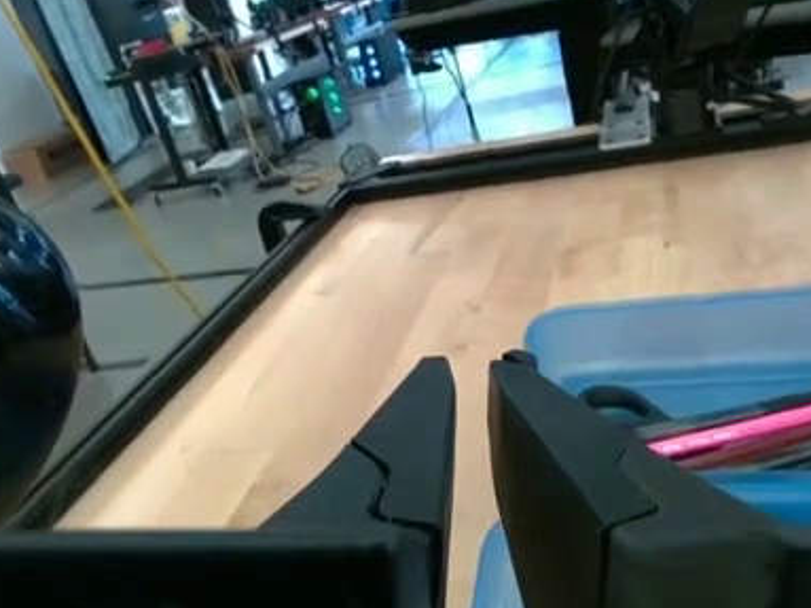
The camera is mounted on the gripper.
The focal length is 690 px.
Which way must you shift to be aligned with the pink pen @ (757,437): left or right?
Right
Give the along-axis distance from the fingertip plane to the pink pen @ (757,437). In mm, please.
157mm
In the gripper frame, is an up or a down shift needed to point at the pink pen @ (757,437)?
Down
